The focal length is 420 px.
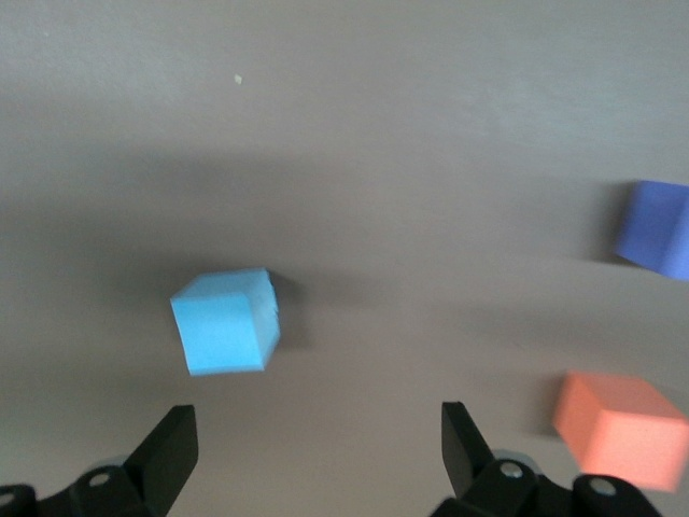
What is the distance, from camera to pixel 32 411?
1.329 feet

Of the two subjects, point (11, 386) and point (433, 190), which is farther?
point (11, 386)

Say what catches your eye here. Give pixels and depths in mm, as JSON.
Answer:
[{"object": "purple block", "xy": [657, 227], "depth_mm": 283}, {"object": "orange block", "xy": [622, 428], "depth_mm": 304}]

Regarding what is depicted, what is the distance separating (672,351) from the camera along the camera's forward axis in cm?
34.5

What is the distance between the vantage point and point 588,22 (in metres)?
0.282

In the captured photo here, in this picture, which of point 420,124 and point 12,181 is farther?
point 12,181

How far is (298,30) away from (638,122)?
9.99 inches

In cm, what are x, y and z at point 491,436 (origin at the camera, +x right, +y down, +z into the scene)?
(13.3, 16.2, 38.1)

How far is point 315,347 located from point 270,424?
0.096 m

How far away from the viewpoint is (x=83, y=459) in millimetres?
422

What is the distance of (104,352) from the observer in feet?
1.263

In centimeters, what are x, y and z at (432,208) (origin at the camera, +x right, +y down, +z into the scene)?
(6.7, -4.1, 32.7)

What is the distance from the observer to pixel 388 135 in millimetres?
314

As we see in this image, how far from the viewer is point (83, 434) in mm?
413

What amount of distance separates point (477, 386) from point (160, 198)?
0.314 metres

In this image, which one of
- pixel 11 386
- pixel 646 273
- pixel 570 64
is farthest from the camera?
pixel 11 386

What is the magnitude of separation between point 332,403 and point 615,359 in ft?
0.816

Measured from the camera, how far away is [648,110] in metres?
0.294
